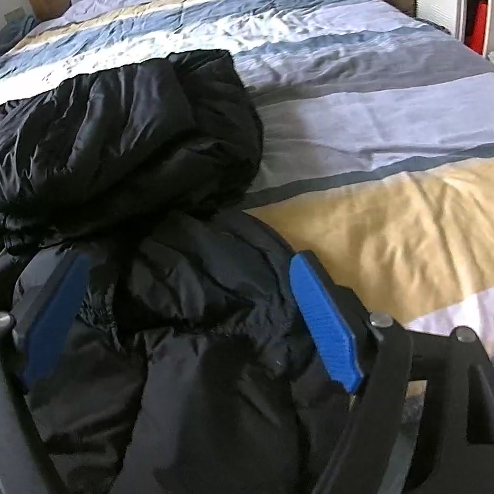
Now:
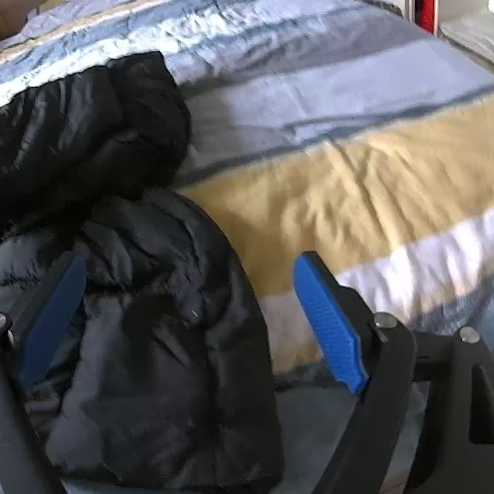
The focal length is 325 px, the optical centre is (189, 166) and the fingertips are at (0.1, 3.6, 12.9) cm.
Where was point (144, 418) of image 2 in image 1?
[227, 487]
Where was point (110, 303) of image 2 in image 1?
[179, 344]
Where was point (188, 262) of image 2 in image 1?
[271, 301]
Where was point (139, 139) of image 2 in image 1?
[214, 150]
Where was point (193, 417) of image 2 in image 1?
[285, 486]
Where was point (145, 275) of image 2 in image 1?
[219, 311]
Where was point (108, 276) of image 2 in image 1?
[174, 310]
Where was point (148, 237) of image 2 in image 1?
[224, 268]
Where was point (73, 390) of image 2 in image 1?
[134, 445]
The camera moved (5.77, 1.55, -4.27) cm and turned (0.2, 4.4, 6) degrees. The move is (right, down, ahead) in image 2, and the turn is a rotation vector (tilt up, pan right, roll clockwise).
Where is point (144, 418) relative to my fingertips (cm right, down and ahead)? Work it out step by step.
In image 1: (227, 487)
Lens distortion: too large to triangulate
Estimated depth ≈ 15.0 cm
Right of the camera ≈ -2.7 cm
Down from the camera ≈ 15.1 cm
Offset = (right, down, depth) - fingertips = (-2.7, 15.1, 15.0) - (0.1, 3.6, 12.9) = (-2.8, 11.5, 2.1) cm
Between the fingers? no
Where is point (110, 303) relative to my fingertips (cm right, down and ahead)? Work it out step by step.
In image 1: (179, 344)
Lens distortion: too large to triangulate
Estimated depth ≈ 25.5 cm
Right of the camera ≈ -6.8 cm
Down from the camera ≈ 11.8 cm
Offset = (right, down, depth) - fingertips = (-6.8, 11.8, 25.5) - (0.1, 3.6, 12.9) = (-6.9, 8.2, 12.6) cm
Between the fingers? no
